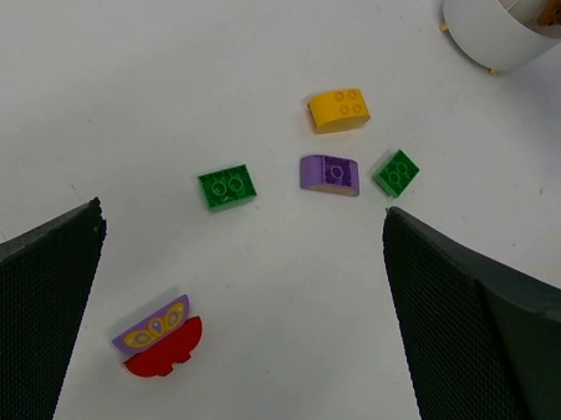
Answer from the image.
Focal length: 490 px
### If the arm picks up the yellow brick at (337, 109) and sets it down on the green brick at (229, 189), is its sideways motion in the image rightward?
No.

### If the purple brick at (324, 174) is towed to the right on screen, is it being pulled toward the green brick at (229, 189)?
No.

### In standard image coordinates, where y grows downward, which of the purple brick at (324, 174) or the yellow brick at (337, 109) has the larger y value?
The purple brick.

